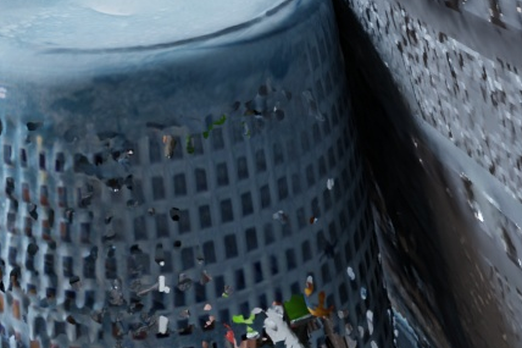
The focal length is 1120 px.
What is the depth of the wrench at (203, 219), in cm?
93.6
